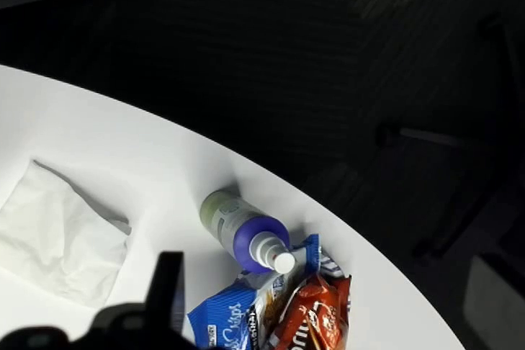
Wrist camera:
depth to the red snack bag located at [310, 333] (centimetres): 55.1
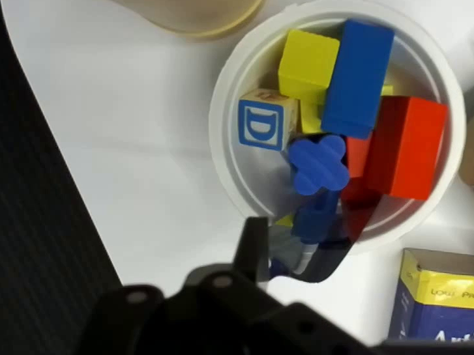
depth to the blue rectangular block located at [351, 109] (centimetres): 26.2
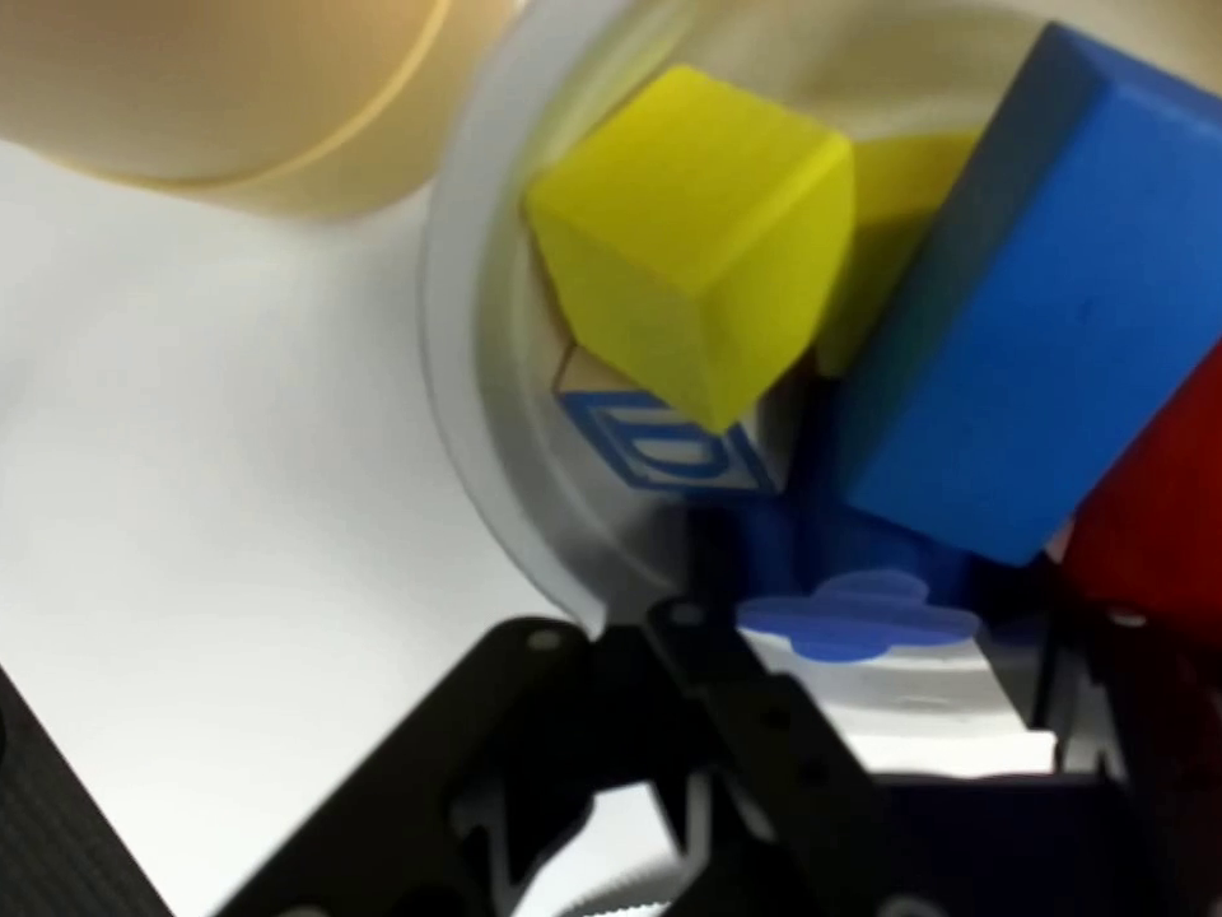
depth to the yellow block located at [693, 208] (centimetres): 12.0
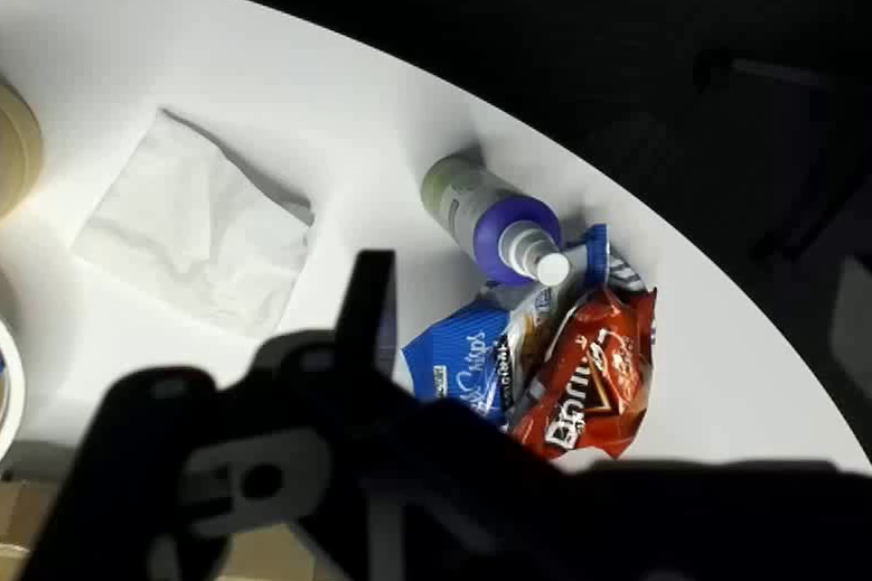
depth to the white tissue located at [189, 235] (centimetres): 52.8
